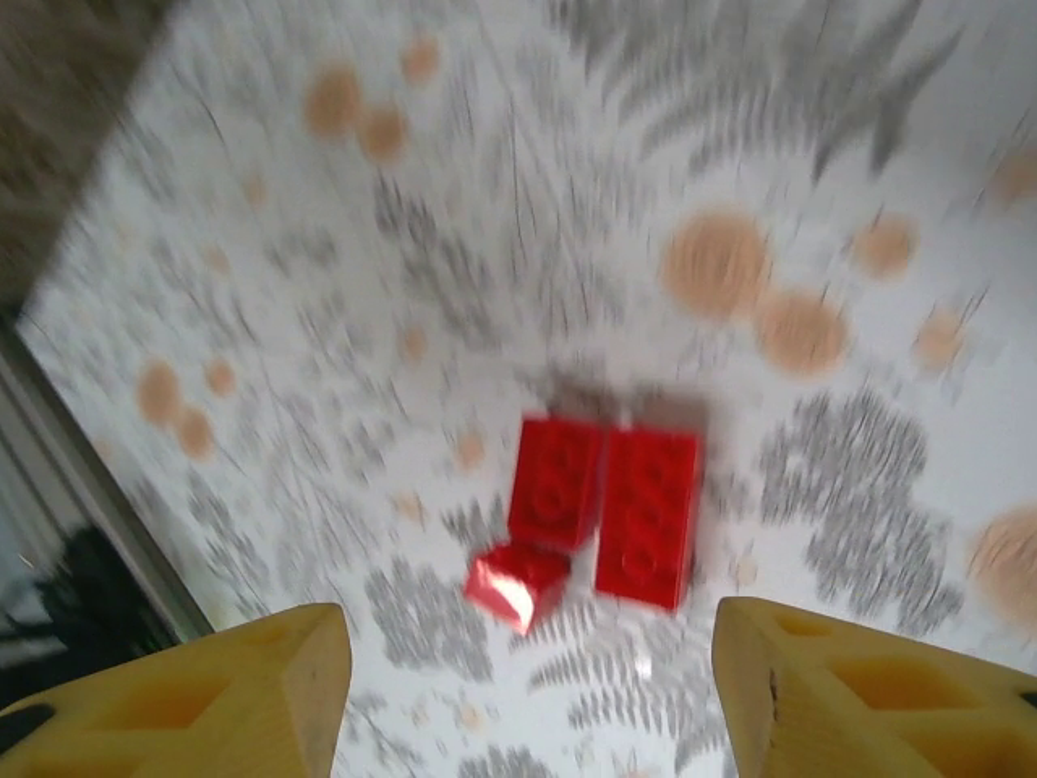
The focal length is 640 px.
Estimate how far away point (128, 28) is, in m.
0.437
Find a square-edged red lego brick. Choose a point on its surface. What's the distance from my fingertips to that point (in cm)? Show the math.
Where the fingertips would meet: pixel (531, 629), depth ≈ 9.3 cm
Square-edged red lego brick: pixel (653, 470), depth ≈ 23.0 cm
Forward = object depth - fingertip depth = 23.0 - 9.3 = 13.7 cm
Right of the fingertips ≈ 4.6 cm
Down from the fingertips ≈ -0.6 cm
Distance = √(forward² + right² + down²) = √(13.7² + 4.6² + (-0.6)²) = 14.5 cm
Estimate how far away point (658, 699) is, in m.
0.249
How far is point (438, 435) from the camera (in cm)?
29.5
